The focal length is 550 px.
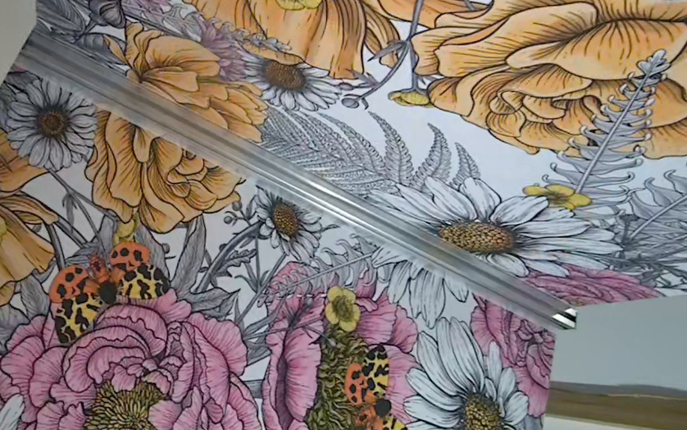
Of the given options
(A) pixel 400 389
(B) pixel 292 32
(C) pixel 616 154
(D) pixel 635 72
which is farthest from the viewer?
(A) pixel 400 389

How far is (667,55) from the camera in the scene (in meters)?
0.475

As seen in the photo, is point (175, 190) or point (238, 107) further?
point (175, 190)

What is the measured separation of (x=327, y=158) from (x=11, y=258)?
1.452 ft

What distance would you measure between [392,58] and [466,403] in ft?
1.918

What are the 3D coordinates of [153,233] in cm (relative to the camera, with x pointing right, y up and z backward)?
(-27.2, -2.3, -75.0)

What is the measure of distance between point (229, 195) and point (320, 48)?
1.042 feet

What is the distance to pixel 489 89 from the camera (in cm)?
56.3

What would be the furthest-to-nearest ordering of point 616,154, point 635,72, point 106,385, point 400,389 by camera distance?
point 400,389 > point 106,385 > point 616,154 > point 635,72

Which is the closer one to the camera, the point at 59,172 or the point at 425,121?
the point at 425,121

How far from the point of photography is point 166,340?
736mm

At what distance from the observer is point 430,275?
3.123 ft

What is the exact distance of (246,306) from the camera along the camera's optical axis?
0.797m

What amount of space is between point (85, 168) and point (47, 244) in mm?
109

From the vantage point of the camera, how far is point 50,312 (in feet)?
2.199

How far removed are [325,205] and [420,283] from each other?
0.202 metres

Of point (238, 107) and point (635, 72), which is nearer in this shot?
point (635, 72)

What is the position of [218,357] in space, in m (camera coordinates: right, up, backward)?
(-0.180, -0.183, -0.766)

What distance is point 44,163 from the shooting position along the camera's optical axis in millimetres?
694

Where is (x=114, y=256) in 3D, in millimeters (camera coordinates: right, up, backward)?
(-316, -52, -719)

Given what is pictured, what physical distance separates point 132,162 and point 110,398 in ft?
0.975

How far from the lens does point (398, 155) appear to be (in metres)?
0.726

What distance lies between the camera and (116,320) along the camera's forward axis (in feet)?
2.322
